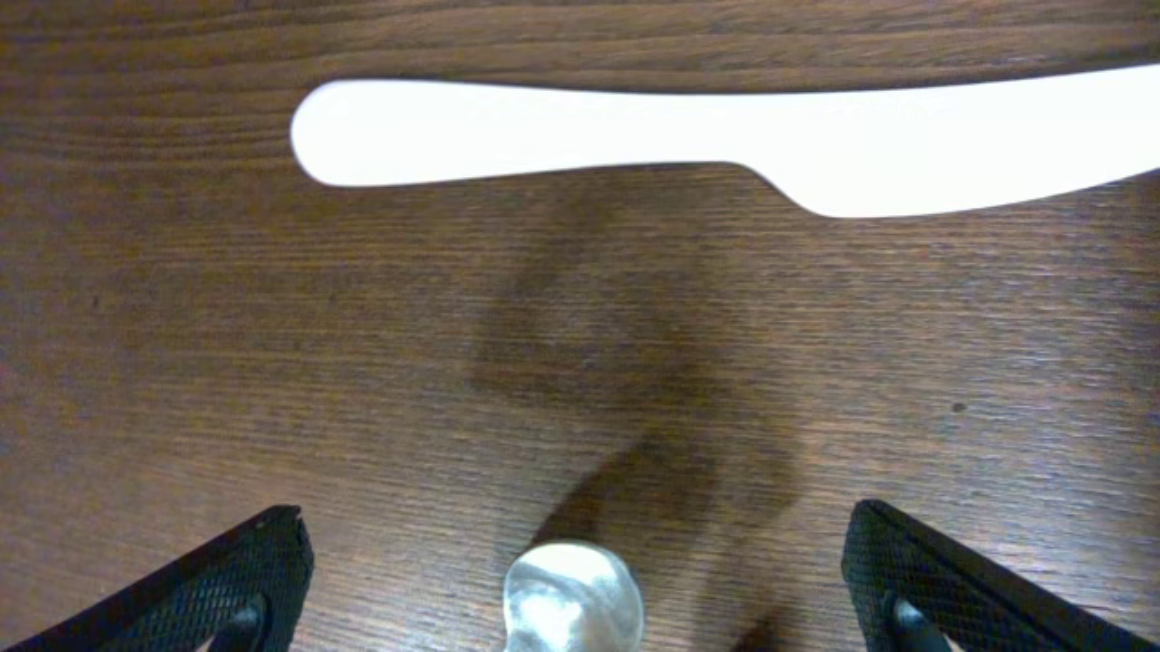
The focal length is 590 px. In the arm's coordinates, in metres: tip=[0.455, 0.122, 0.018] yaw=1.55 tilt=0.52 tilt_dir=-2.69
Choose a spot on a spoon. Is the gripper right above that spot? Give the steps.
Spoon: at (573, 605)
Where the gripper would land: (607, 495)
Gap right in the picture ≈ -0.004 m
Gap up in the picture ≈ -0.017 m
Picture right, in the arm's axes = (cos(yaw), sin(yaw)) = (cos(1.55), sin(1.55)) = (0.021, 1.000)
Picture up, in the arm's axes = (-sin(yaw), cos(yaw)) = (-1.000, 0.021)
Move = gap right · picture right + gap up · picture up = -0.004 · (0.021, 1.000) + (-0.017) · (-1.000, 0.021) = (0.017, -0.004) m
Target = tip + move = (0.455, 0.122) + (0.017, -0.004) = (0.472, 0.118) m
Length of the move = √(0.017² + (-0.004)²) = 0.017 m
Lined up (within 0.02 m)? 0.017 < 0.02, so yes
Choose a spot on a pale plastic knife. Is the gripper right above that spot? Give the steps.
Pale plastic knife: at (948, 147)
Where the gripper would land: (607, 495)
Gap right in the picture ≈ 0.061 m
Gap up in the picture ≈ 0.066 m
Picture right, in the arm's axes = (cos(yaw), sin(yaw)) = (cos(1.55), sin(1.55)) = (0.021, 1.000)
Picture up, in the arm's axes = (-sin(yaw), cos(yaw)) = (-1.000, 0.021)
Move = gap right · picture right + gap up · picture up = 0.061 · (0.021, 1.000) + 0.066 · (-1.000, 0.021) = (-0.065, 0.062) m
Target = tip + move = (0.455, 0.122) + (-0.065, 0.062) = (0.390, 0.184) m
Length of the move = √((-0.065)² + 0.062²) = 0.090 m
Lined up (within 0.02 m)? 0.090 ≥ 0.02, so no
